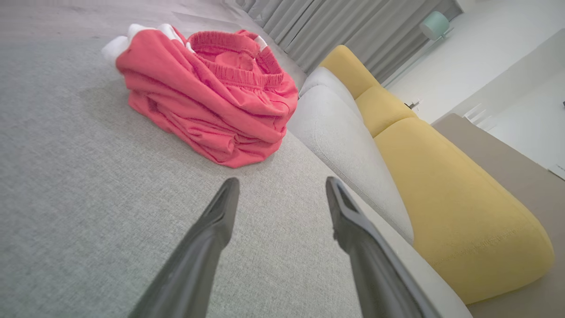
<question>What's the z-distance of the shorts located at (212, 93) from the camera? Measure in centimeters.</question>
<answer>19.8 centimeters.</answer>
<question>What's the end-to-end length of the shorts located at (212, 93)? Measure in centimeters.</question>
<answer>19.3 centimeters.</answer>
